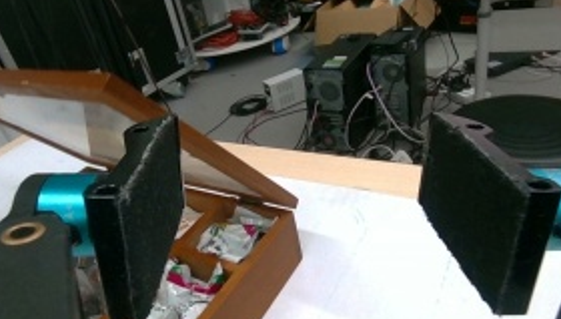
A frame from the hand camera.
Which is more close to camera, point (x=217, y=97) or point (x=529, y=79)?
point (x=529, y=79)
Judging from the image, how far is point (x=241, y=47) from point (x=1, y=165)? (Unit: feet)
8
Can you tell how far point (x=409, y=47) is from the camera? (Unit: feet)
6
distance camera point (x=241, y=47)
(Unit: feet)
10
Work out how far point (x=1, y=165) is from the camera's viewpoint. (Unit: feet)
2
Estimate how far from the lens point (x=377, y=153) is. (Unit: feet)
6
